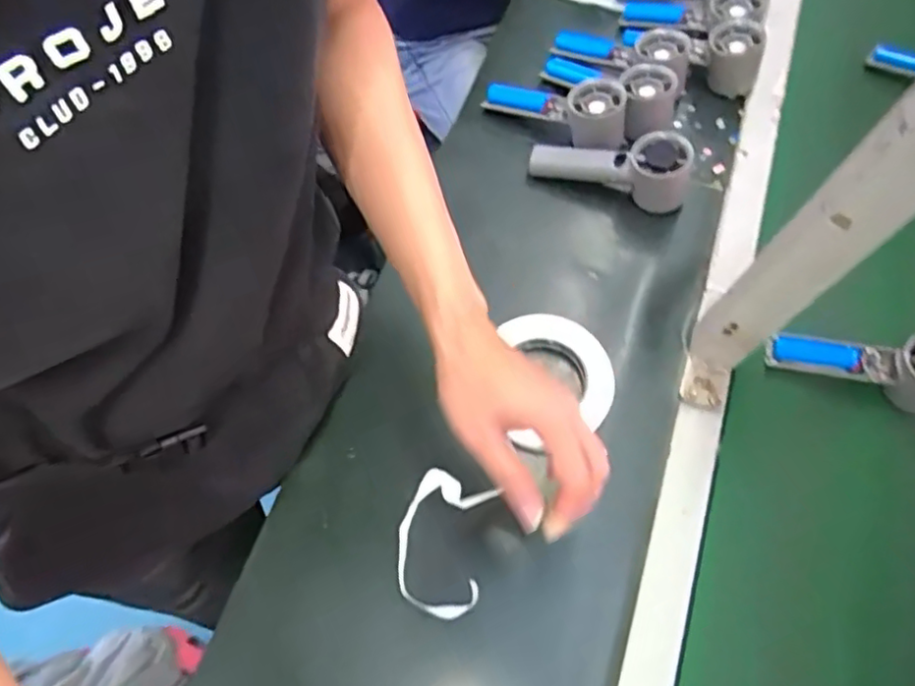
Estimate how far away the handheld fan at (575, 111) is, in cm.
69.1
